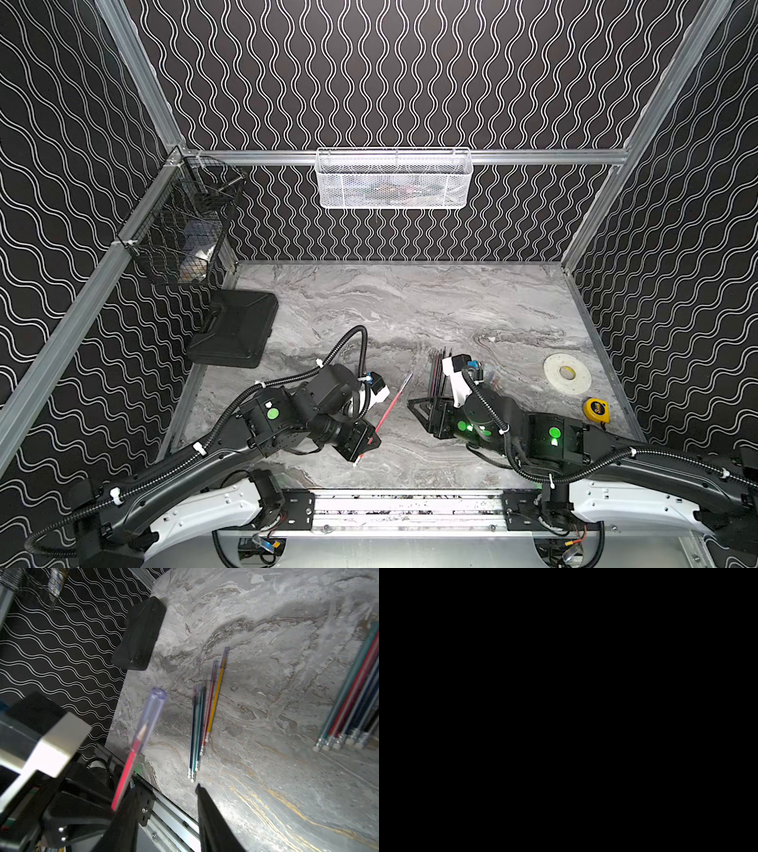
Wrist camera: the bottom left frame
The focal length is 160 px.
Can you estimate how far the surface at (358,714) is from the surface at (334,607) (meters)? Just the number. 0.156
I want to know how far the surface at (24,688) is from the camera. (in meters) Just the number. 0.436
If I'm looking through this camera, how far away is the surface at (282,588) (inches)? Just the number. 12.7
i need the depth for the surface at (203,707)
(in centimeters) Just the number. 35.5
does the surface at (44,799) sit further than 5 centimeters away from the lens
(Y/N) Y
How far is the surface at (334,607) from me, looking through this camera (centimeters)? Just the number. 26.6
